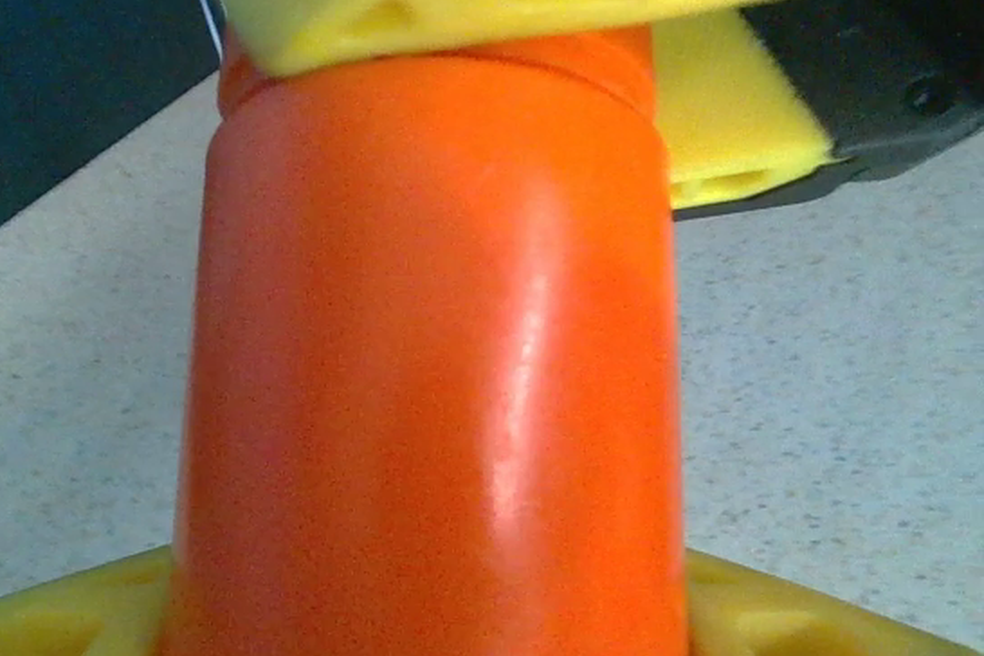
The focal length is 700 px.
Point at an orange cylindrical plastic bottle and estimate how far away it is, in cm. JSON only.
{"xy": [429, 548], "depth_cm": 5.5}
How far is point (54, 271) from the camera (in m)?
0.42
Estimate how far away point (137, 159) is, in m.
0.48
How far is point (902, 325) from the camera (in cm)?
33.9
